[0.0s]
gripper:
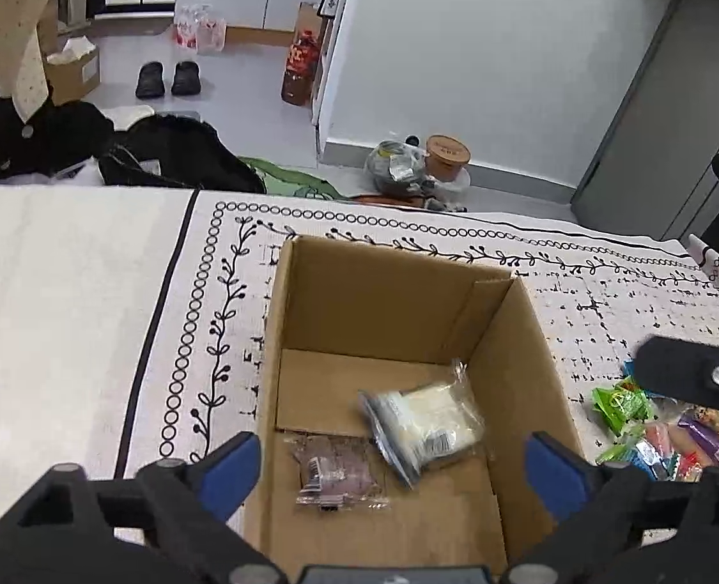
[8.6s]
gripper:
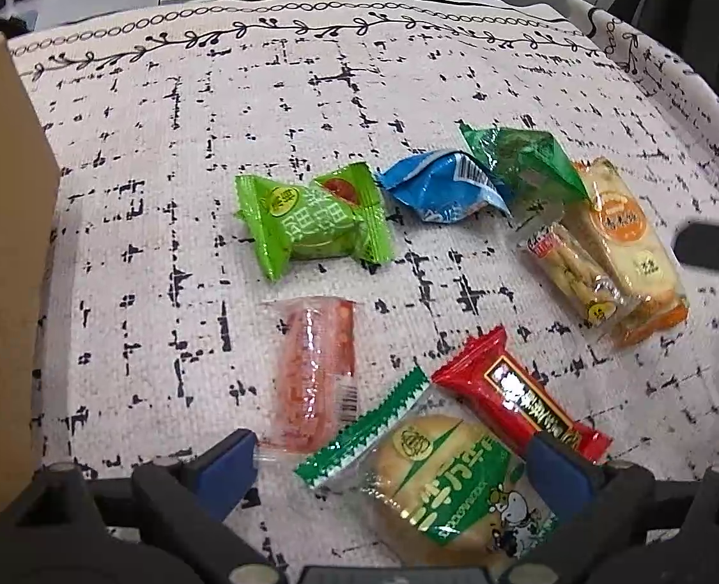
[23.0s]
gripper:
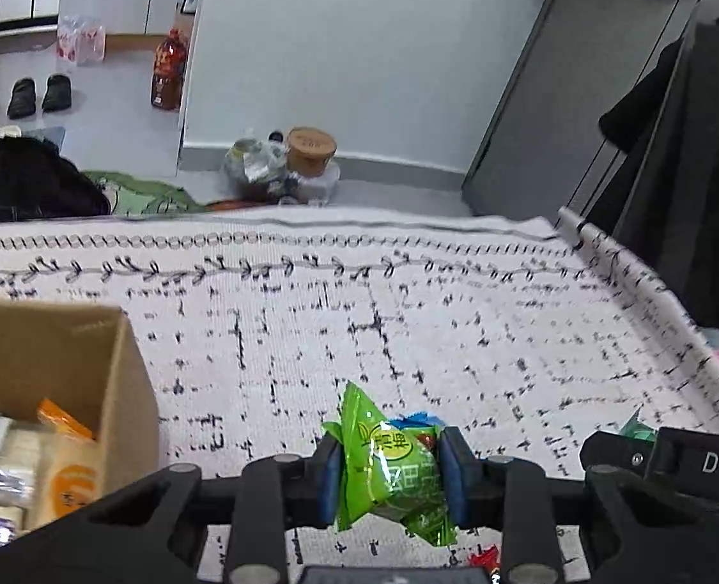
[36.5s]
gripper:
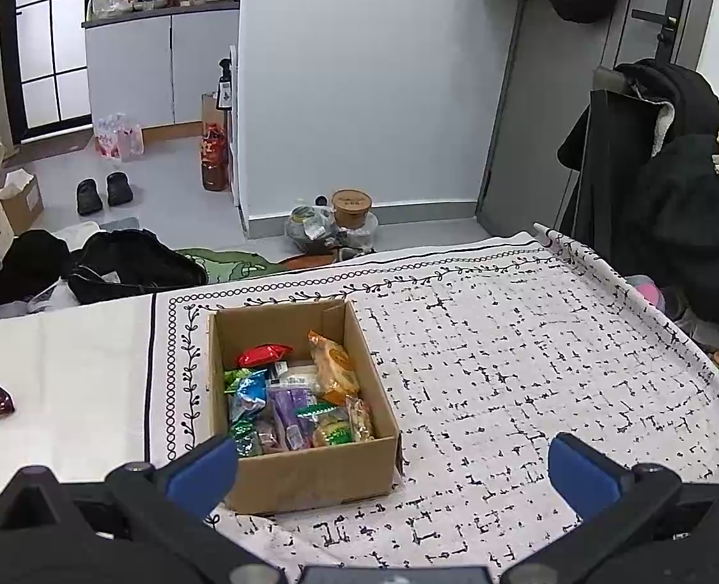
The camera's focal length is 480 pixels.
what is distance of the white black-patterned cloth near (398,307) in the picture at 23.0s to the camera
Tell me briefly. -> Estimated at 35.7 centimeters.
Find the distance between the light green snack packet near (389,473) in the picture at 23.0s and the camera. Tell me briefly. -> About 12.0 centimeters from the camera.
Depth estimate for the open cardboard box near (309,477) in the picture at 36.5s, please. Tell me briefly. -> Maybe 36.7 centimeters.
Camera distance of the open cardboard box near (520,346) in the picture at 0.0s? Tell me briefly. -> Roughly 27.8 centimeters from the viewpoint.
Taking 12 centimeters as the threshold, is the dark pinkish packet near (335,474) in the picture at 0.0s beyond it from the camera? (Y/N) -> Y
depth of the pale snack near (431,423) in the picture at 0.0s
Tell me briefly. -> Depth: 27.9 centimeters.
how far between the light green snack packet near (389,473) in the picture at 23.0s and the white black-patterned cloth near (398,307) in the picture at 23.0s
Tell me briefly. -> It's about 24.1 centimeters.
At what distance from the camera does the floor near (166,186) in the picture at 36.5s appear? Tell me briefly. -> Roughly 195.5 centimeters.
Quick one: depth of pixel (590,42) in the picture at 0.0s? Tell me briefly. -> Pixel (590,42) in the picture at 0.0s sits about 118.6 centimeters away.
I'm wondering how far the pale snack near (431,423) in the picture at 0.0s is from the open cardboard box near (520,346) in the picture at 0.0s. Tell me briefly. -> It comes to 7.2 centimeters.
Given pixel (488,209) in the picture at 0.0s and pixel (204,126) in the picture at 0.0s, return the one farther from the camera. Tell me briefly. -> Pixel (488,209) in the picture at 0.0s is further away.
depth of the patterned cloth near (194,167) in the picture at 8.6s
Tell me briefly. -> Roughly 20.9 centimeters.
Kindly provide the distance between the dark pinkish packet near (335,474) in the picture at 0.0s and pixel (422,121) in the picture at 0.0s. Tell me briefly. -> Straight line: 133.2 centimeters.
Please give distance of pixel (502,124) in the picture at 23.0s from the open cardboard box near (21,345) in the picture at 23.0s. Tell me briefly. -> 144.2 centimeters or so.
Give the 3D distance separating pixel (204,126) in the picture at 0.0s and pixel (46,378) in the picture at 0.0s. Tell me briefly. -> I'd say 90.2 centimeters.
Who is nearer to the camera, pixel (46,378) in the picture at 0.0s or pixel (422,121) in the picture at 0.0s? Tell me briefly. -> Pixel (46,378) in the picture at 0.0s is the nearer one.
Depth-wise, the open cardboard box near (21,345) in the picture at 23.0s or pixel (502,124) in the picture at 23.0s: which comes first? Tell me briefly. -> Looks like the open cardboard box near (21,345) in the picture at 23.0s.
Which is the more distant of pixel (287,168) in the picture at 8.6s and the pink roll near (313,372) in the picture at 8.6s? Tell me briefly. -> Pixel (287,168) in the picture at 8.6s is farther.
